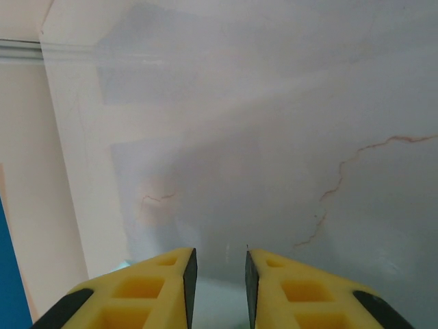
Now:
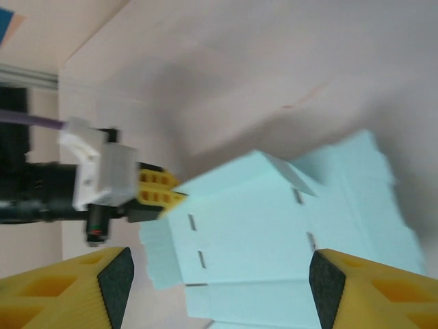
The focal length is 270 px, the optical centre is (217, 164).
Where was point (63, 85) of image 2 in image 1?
[48, 54]
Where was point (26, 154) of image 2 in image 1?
moved
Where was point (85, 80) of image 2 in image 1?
[65, 50]
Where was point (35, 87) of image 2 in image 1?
[17, 59]
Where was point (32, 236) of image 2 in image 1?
[48, 229]
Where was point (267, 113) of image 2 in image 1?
[348, 143]
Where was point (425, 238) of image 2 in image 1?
out of view
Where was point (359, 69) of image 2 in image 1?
out of view
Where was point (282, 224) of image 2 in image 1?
out of view
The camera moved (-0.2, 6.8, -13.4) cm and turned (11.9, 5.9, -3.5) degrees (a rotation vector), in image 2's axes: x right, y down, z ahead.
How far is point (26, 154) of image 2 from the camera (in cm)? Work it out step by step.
In image 1: it moved, so can't triangulate
Depth by eye ≈ 24.5 cm
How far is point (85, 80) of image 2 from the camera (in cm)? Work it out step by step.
In image 1: (65, 50)
Lens distortion: small
Without the rotation = (65, 50) rotated by (-11.9, -5.9, 3.5) degrees = (44, 97)
Disparity in x = 44 − 85 = -41 px
Pixels from centre = 44 − 217 = -173 px
Depth = (focal length × move right − pixels from centre × move ahead) ÷ disparity = (270 × (-0.2) − (-173) × (-13.4)) ÷ (-41) = (-54 − 2318.2) ÷ (-41) = -2372.2 ÷ (-41) = 57.9 cm
